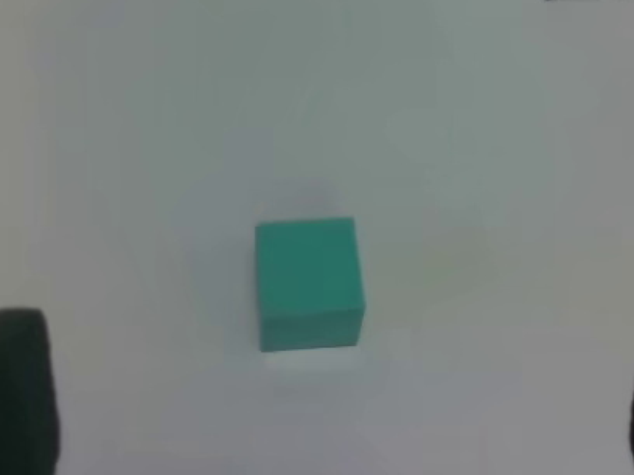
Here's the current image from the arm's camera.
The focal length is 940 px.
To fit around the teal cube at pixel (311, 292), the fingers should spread 0.039 m.
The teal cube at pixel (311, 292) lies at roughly 0.350 m from the camera.
